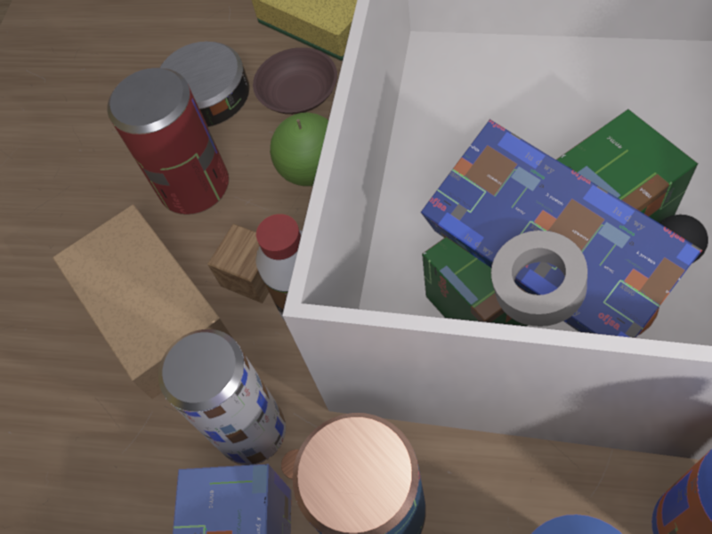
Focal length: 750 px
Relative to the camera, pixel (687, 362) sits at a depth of 38.4 cm.
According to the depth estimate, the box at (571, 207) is 48.1 cm from the camera.
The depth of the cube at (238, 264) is 59.2 cm.
